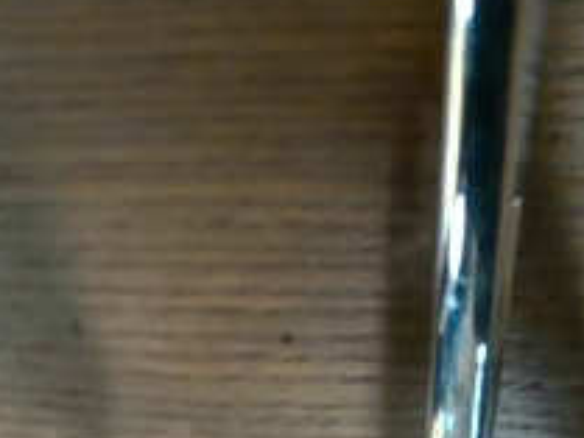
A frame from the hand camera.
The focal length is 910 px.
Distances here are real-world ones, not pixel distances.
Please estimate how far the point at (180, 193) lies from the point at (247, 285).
around 1.2 cm
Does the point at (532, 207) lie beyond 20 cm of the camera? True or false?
false
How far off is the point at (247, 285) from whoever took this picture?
around 9.6 cm
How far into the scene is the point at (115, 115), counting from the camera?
around 8.9 cm
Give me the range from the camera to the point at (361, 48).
around 8.2 cm
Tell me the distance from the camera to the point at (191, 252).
around 9.5 cm
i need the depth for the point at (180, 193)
around 9.2 cm
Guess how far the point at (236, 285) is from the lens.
around 9.6 cm
